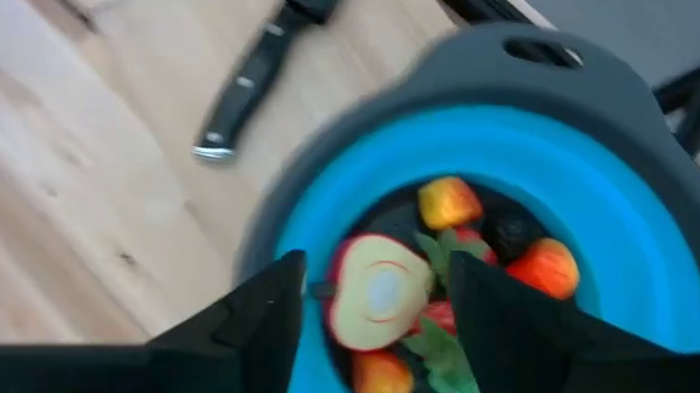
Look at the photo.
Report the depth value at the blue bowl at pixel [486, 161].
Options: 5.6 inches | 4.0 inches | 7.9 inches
7.9 inches
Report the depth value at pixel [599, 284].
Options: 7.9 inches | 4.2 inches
7.9 inches
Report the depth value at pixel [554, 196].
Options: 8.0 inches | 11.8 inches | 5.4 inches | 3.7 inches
8.0 inches
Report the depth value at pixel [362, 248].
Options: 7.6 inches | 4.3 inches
7.6 inches
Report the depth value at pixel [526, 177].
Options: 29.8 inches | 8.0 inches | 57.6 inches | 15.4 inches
8.0 inches
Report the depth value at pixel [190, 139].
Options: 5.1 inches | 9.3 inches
9.3 inches
